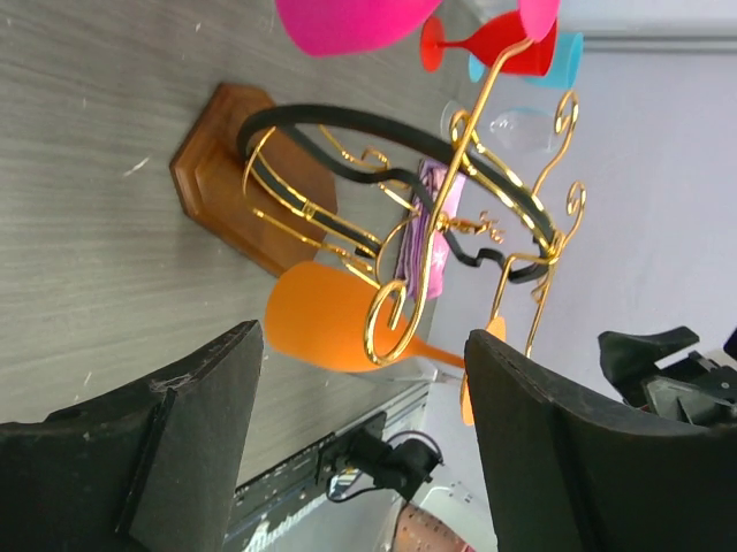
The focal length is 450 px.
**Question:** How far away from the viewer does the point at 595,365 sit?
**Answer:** Roughly 85.5cm from the viewpoint.

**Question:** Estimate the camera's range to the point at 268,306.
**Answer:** Roughly 35.4cm.

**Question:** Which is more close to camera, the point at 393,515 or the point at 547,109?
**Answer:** The point at 547,109, it seems.

